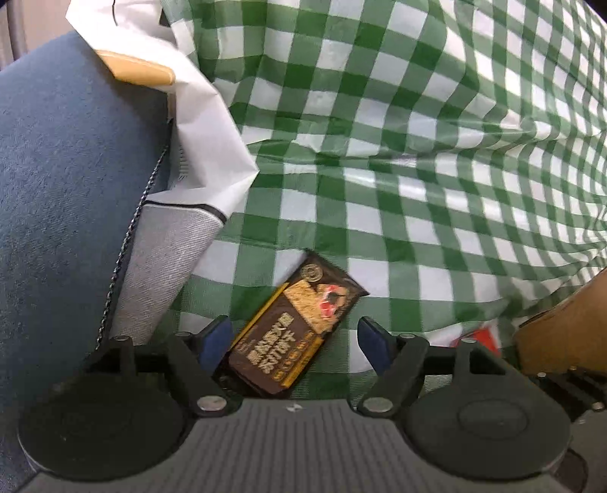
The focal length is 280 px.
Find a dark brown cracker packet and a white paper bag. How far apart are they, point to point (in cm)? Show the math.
Dark brown cracker packet: pixel (294, 326), depth ≈ 16.8 cm
White paper bag: pixel (205, 133), depth ≈ 16.1 cm
Gap across the image ≈ 13.3 cm
Depth gap = 16.8 - 16.1 = 0.7 cm
Total distance = √(gap across the image² + depth gap²) = √(13.3² + 0.7²) = 13.3 cm
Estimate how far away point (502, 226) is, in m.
0.28
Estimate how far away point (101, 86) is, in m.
0.11
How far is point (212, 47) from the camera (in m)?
0.19
